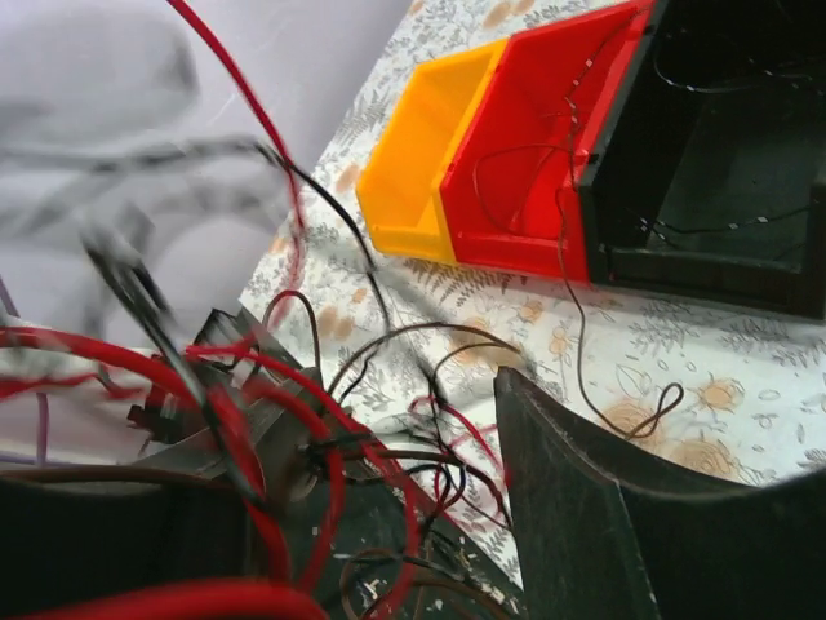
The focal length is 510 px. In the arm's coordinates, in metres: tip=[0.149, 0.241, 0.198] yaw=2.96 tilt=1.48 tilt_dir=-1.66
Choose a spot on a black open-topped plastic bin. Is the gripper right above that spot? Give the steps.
Black open-topped plastic bin: at (704, 181)
Going straight down, the gripper lands at: (656, 495)
Error right in the picture ≈ 0.077 m
Error up in the picture ≈ 0.177 m
Picture right, in the arm's axes = (cos(yaw), sin(yaw)) = (cos(2.96), sin(2.96)) = (-0.984, 0.181)
Picture up, in the arm's axes = (-sin(yaw), cos(yaw)) = (-0.181, -0.984)
Move = error right × picture right + error up × picture up = 0.077 × (-0.984, 0.181) + 0.177 × (-0.181, -0.984) = (-0.108, -0.160) m
New position = tip + move = (0.149, 0.241) + (-0.108, -0.160) = (0.041, 0.081) m
Length of the move = √((-0.108)² + (-0.160)²) = 0.193 m
Lined up (within 0.02 m)? 0.193 ≥ 0.02, so no
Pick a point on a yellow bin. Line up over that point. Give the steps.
Yellow bin: at (396, 187)
Going straight down, the gripper lands at: (656, 495)
Error right in the picture ≈ -0.154 m
Error up in the picture ≈ 0.303 m
Picture right, in the arm's axes = (cos(yaw), sin(yaw)) = (cos(2.96), sin(2.96)) = (-0.984, 0.181)
Picture up, in the arm's axes = (-sin(yaw), cos(yaw)) = (-0.181, -0.984)
Move = error right × picture right + error up × picture up = -0.154 × (-0.984, 0.181) + 0.303 × (-0.181, -0.984) = (0.097, -0.326) m
New position = tip + move = (0.149, 0.241) + (0.097, -0.326) = (0.246, -0.085) m
Length of the move = √(0.097² + (-0.326)²) = 0.340 m
Lined up before the move (within 0.02 m)? 0.340 ≥ 0.02, so no
